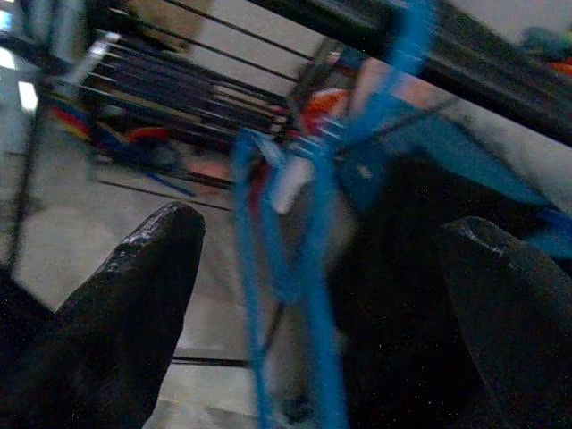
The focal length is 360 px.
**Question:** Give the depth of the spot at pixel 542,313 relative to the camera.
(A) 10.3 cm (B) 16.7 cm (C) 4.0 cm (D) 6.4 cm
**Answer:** D

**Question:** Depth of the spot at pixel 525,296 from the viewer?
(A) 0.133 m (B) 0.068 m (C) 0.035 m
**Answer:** B

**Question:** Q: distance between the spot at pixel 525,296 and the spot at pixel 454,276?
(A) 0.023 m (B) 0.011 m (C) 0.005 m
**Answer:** A

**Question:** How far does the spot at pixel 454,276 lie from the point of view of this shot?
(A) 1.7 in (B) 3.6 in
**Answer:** B

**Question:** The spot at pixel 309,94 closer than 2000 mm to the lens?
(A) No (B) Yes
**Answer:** B

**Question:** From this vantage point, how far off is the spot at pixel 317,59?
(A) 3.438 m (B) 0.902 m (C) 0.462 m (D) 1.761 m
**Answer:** B

